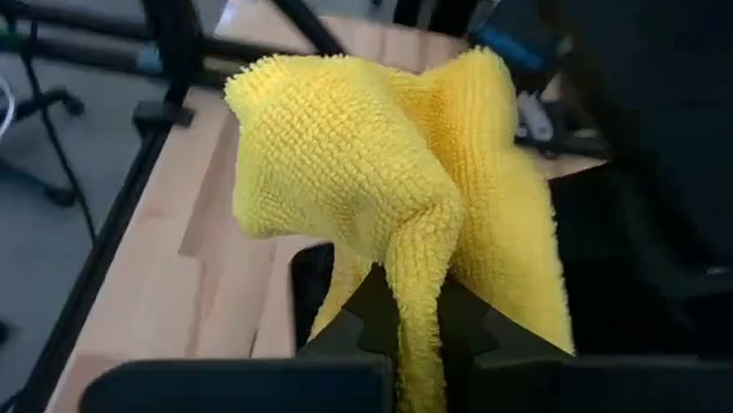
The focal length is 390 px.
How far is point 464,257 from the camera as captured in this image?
0.320 feet

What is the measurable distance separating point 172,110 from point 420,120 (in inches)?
15.72

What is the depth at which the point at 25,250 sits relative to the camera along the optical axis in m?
1.099

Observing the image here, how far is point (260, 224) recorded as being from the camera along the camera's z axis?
10.9 cm

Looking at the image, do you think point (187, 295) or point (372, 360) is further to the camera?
point (187, 295)

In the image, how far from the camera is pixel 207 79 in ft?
1.487

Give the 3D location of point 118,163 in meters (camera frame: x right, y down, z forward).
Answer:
(-0.814, -0.142, 1.274)

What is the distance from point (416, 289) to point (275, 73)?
0.213 feet

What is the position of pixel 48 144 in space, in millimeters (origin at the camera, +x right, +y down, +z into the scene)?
(-1039, -203, 1265)

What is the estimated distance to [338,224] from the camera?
0.095 metres

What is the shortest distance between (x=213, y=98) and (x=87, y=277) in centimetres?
22.9

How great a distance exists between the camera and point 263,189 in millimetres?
102

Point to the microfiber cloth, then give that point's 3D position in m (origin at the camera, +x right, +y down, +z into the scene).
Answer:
(402,184), at (0.008, -0.005, 0.085)

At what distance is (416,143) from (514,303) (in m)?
0.046

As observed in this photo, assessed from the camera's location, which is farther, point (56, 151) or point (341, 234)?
point (56, 151)

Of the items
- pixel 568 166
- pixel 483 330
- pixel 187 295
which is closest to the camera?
pixel 483 330

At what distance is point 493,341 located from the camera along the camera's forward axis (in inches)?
2.41

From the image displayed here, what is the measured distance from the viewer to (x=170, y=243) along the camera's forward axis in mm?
363
